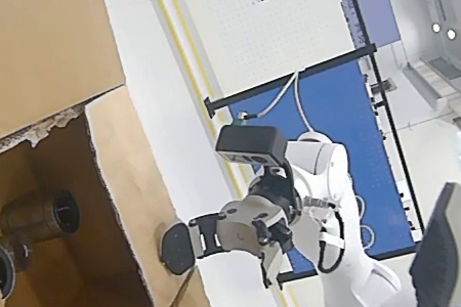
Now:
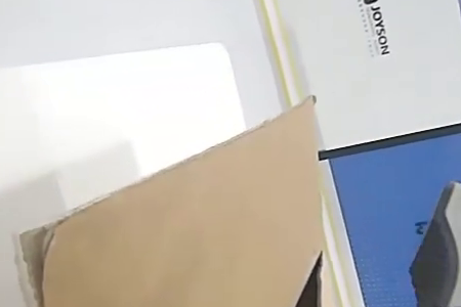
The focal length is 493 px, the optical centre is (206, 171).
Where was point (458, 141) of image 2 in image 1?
[344, 75]
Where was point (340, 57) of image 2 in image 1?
[229, 8]
